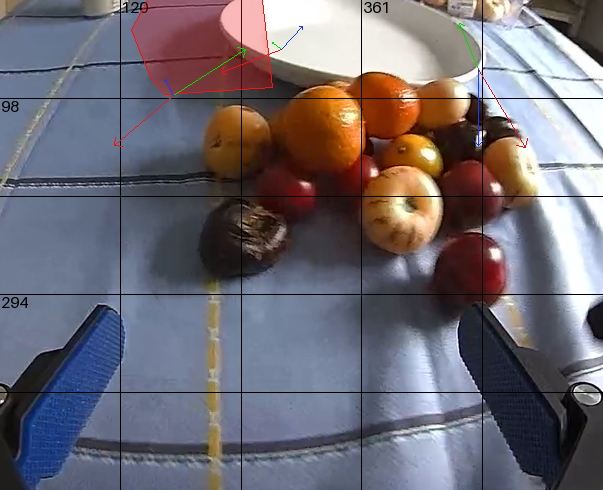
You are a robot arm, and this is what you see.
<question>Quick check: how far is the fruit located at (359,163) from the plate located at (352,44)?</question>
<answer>0.216 metres</answer>
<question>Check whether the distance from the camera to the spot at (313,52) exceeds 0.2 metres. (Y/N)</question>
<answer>Y</answer>
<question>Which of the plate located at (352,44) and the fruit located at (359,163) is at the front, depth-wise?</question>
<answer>the fruit</answer>
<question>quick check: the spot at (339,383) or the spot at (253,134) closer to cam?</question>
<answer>the spot at (339,383)</answer>
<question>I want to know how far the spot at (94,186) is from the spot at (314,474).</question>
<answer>0.210 metres</answer>
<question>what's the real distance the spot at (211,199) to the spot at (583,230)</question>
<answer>0.257 metres</answer>
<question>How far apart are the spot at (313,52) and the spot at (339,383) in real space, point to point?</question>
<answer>0.306 metres</answer>
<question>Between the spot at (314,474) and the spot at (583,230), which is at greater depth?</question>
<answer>the spot at (583,230)</answer>
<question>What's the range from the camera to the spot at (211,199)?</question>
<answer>0.243 metres</answer>
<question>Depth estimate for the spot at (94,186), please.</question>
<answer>0.242 metres</answer>
